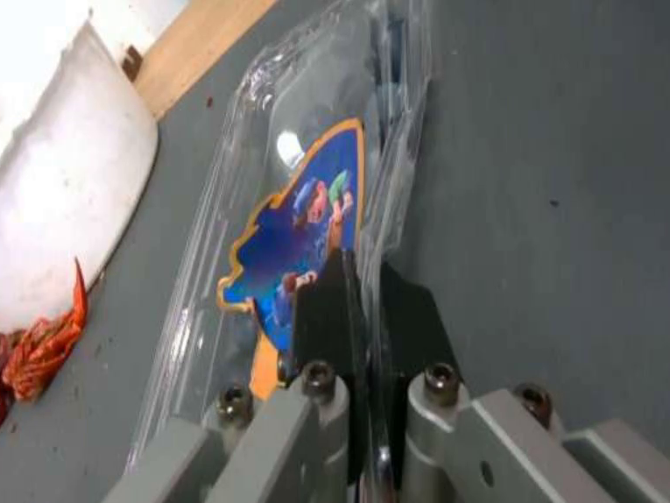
The direct distance between the surface at (574, 86) and the surface at (476, 147) works out to 3.2 centimetres.
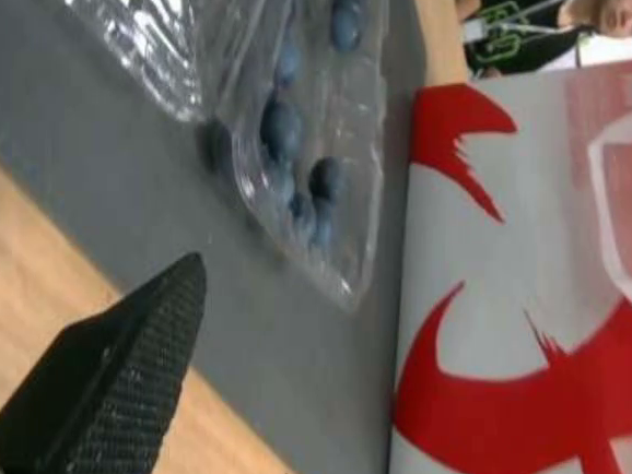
The direct distance between the surface at (119, 111) and the surface at (179, 227) works out to 3.4 centimetres.
